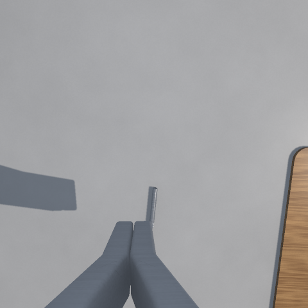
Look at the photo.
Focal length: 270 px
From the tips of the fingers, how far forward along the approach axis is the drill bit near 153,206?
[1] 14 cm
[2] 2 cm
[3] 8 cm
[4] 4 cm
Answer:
[4]
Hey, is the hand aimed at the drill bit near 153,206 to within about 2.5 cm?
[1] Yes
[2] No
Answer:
[1]
